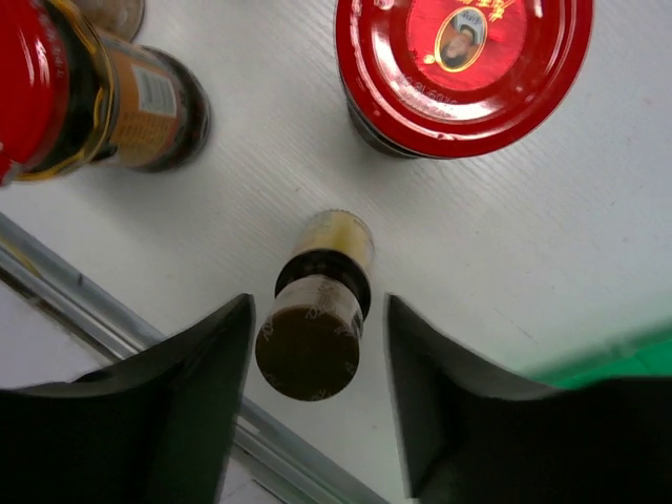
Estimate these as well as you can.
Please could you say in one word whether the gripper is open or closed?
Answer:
Open
How far from the spot seen at (310, 326) is the surface at (597, 78)?
Answer:
about 8.8 inches
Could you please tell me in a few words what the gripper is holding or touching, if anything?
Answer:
Nothing, as far as can be seen.
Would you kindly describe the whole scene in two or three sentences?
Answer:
The view looks down on a pale surface where a small bottle with a brownish cap stands between two dark gripper fingers. Jars with red lids stand near the top of the view, one on the left and one toward the right. A metallic rail runs diagonally across the lower left, and there is a patch of green on the right.
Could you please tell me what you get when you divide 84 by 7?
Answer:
Dividing 84 by 7 gives 12.
